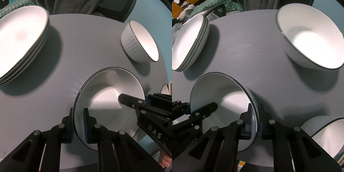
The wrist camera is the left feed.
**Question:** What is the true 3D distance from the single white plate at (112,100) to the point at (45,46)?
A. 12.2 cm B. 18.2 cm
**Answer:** B

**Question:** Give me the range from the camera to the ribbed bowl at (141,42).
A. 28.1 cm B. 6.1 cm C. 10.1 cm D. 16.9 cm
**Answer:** D

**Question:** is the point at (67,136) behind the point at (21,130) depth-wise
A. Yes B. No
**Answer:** B

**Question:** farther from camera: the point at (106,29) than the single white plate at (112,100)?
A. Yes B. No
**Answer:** A

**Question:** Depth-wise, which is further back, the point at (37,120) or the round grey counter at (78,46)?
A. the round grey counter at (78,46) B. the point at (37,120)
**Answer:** A

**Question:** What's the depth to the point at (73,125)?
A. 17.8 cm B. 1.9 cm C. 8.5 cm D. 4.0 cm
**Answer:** C

